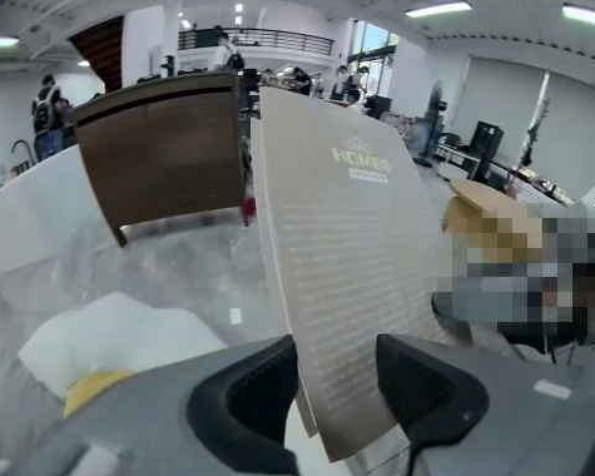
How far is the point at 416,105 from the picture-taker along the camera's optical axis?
12.407 ft

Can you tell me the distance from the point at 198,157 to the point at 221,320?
0.695 meters

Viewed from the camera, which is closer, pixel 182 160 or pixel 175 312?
pixel 175 312

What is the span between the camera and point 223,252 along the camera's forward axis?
3.025 feet

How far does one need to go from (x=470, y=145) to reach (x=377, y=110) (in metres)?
2.775

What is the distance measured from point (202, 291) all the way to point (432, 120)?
3.798m

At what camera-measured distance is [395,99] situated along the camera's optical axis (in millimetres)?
4405

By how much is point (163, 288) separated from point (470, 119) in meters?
5.396

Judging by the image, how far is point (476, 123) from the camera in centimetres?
254.1

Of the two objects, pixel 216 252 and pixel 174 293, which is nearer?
pixel 174 293

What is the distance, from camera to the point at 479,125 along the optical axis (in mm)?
2029

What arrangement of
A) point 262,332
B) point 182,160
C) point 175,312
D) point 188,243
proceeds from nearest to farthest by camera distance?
point 175,312
point 262,332
point 182,160
point 188,243

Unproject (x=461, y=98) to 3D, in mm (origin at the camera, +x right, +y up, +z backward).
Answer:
(3434, 3251, -2676)

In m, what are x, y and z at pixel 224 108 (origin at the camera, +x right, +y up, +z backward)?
(-0.323, 0.541, -0.715)

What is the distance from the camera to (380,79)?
4.869 metres

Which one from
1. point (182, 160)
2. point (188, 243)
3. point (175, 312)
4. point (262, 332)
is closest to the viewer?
point (175, 312)

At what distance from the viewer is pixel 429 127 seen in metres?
2.541

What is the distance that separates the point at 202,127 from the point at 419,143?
14.717ft

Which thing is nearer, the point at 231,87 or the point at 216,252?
the point at 231,87

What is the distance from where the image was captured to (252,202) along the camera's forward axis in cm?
125.7

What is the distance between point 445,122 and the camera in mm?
3174

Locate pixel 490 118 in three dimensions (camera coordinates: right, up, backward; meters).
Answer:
(3.679, 2.544, -2.216)

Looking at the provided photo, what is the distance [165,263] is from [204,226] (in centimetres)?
31.4
